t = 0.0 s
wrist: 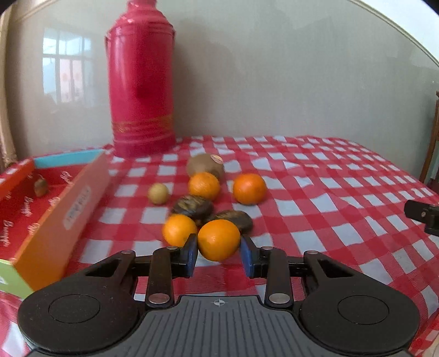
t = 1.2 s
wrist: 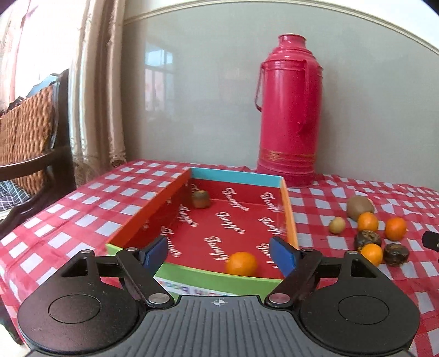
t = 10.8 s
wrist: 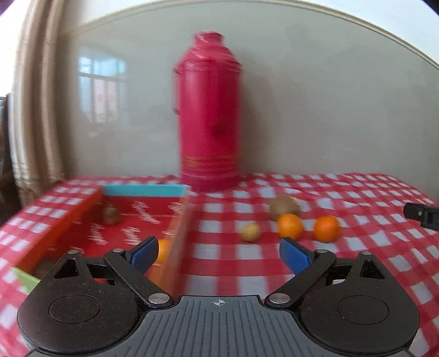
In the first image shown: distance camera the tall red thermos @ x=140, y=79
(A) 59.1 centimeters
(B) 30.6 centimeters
B

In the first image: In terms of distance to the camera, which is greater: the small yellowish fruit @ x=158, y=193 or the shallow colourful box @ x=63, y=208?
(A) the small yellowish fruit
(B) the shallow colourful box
A

